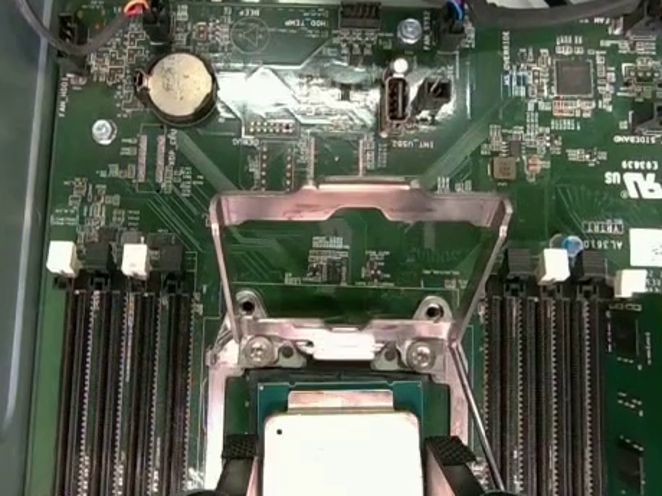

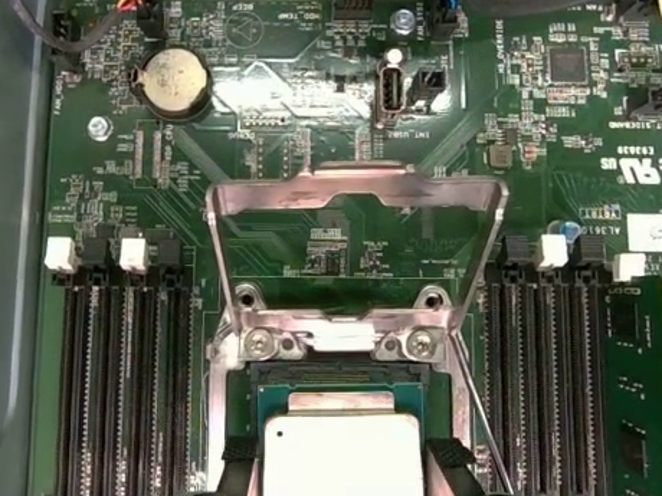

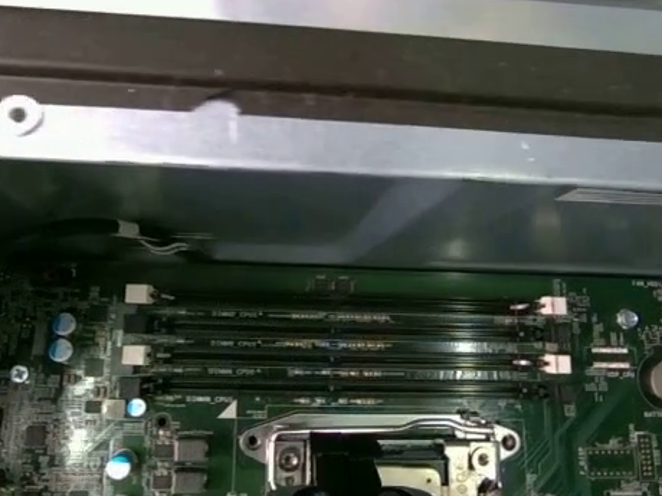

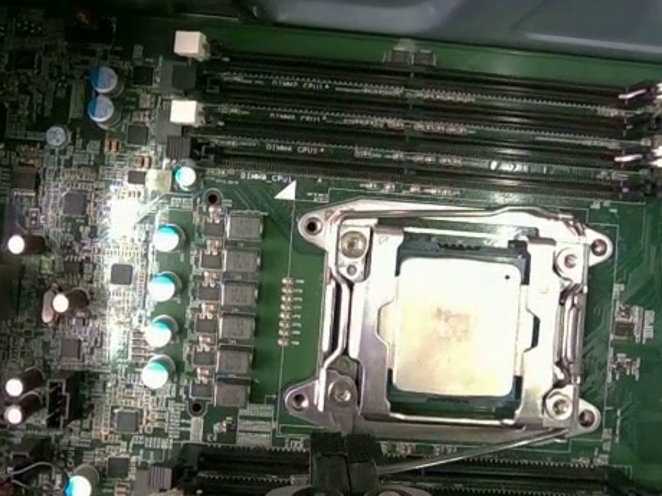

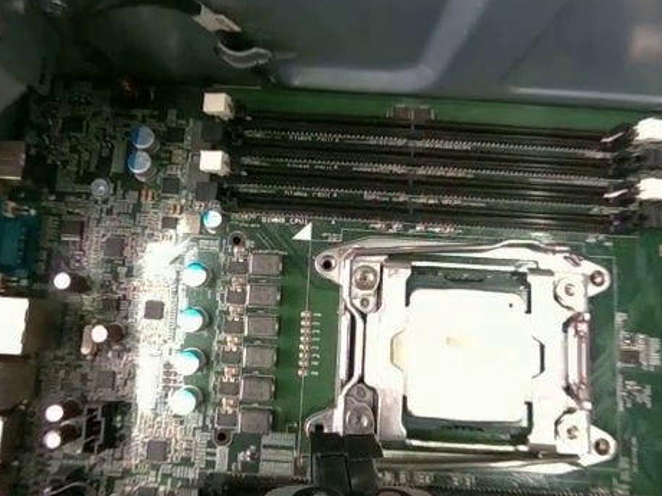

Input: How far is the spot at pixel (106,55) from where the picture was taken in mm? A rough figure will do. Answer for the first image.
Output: About 174mm.
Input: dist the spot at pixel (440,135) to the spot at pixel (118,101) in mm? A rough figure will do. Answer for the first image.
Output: About 101mm.
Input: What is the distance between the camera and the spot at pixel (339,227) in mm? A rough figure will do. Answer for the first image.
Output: About 174mm.
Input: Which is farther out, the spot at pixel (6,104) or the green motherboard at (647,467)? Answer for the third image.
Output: The green motherboard at (647,467).
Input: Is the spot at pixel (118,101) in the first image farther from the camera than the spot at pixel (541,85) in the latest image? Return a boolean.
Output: False
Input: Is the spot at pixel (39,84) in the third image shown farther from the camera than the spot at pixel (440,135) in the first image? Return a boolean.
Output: False
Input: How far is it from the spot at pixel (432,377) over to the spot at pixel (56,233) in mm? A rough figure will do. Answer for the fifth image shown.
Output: About 138mm.
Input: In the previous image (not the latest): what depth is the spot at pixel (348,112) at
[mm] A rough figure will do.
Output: About 180mm.
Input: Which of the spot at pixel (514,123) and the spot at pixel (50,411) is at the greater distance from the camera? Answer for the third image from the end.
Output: The spot at pixel (50,411).
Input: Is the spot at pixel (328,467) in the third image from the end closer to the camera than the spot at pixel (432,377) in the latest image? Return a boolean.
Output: True
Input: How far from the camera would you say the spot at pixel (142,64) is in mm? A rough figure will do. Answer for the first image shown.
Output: About 174mm.
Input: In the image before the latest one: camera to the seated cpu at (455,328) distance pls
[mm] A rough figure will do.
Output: About 179mm.
